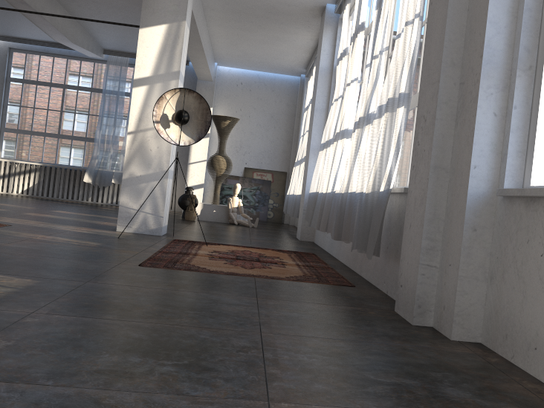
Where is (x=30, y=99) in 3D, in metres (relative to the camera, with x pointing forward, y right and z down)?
(17.54, -6.23, -2.71)

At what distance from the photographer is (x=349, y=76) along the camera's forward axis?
8.42 m

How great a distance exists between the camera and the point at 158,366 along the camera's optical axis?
2.52 m

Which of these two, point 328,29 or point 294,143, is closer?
point 328,29

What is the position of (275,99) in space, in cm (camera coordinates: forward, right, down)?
(1782, 10, -283)

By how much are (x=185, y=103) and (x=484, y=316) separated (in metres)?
5.73

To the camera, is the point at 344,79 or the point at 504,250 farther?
the point at 344,79

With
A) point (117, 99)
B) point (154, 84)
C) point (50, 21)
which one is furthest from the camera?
point (117, 99)

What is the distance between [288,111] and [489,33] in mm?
14361

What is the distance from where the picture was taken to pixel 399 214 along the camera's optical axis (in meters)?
5.14

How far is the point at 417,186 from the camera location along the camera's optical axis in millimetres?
4206

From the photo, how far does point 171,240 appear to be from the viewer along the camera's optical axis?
27.3ft

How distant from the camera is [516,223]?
3.29 meters

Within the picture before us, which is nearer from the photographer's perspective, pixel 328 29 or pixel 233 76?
pixel 328 29

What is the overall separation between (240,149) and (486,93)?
47.2 feet

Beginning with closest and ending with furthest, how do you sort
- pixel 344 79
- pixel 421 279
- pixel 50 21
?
pixel 421 279 → pixel 344 79 → pixel 50 21

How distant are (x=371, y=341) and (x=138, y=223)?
5980 mm

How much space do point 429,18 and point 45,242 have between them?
420 cm

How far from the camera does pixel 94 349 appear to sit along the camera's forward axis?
2684 millimetres

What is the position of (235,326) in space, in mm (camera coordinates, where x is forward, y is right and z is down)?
(3401, -185, 628)

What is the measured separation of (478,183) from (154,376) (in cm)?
210

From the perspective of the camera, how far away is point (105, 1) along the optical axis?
41.4 feet

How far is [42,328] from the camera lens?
296 cm
